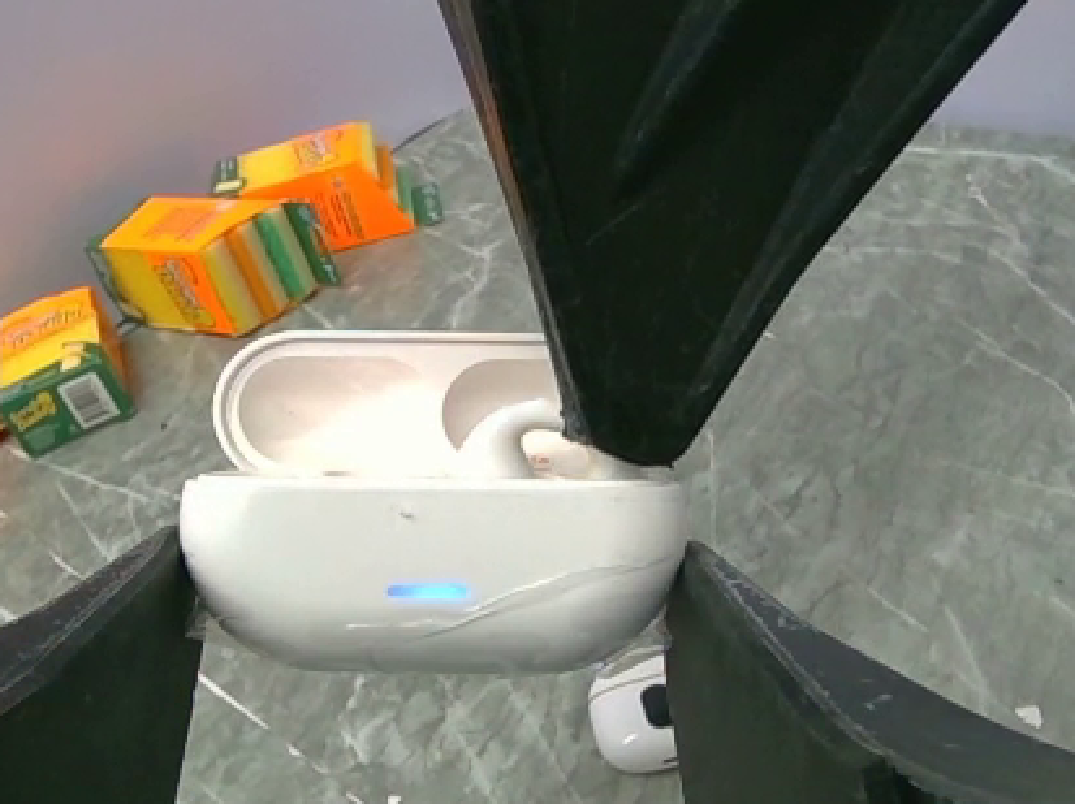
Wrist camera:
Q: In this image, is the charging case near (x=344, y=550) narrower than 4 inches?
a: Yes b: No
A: a: Yes
